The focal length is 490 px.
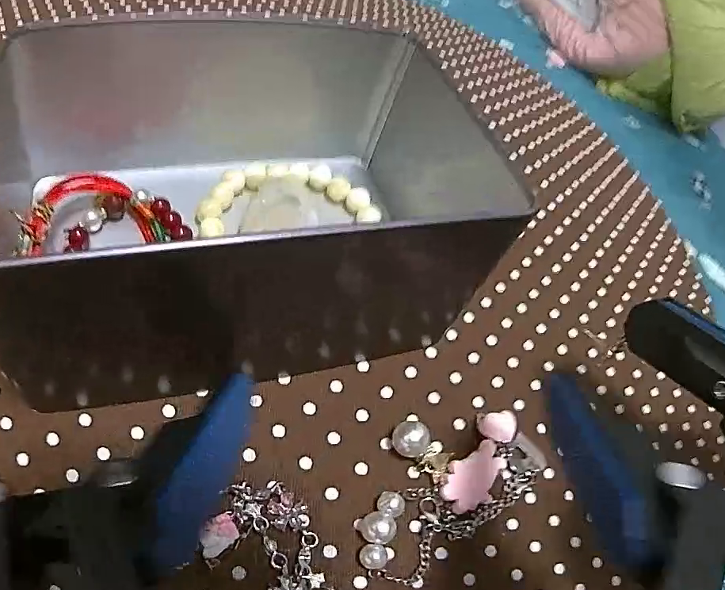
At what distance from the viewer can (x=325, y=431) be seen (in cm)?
14.2

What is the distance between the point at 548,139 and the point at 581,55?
105.6 centimetres

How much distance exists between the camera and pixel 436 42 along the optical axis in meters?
0.316

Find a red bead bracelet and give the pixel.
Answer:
(98, 216)

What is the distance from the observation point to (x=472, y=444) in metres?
0.152

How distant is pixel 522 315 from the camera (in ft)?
0.622

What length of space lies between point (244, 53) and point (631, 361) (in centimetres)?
19.9

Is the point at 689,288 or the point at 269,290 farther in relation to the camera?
the point at 689,288

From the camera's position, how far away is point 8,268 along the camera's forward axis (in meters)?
0.069

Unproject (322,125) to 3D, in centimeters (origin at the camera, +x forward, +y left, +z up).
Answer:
(18.5, 1.6, 6.7)

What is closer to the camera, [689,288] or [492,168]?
[492,168]

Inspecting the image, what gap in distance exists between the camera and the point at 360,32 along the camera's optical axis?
15.3cm

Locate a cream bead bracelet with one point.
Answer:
(288, 194)

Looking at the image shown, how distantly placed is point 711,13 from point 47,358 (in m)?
1.465

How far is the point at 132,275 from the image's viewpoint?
0.274 ft

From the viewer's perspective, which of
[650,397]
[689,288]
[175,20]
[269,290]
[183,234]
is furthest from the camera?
[689,288]

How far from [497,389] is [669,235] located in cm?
18.5

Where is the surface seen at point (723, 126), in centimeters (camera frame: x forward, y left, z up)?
(121.9, -120.0, 53.8)

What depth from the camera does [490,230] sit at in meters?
0.115
